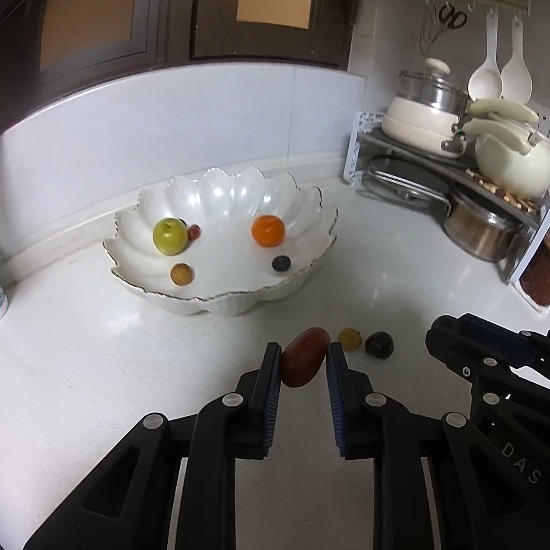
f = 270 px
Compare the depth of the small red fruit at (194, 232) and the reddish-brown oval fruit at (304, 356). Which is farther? the small red fruit
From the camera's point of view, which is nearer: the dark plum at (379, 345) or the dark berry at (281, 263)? the dark plum
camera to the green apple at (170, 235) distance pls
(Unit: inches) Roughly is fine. about 12 inches
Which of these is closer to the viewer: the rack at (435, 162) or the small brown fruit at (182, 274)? the small brown fruit
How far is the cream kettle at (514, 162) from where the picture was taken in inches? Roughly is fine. about 11 inches
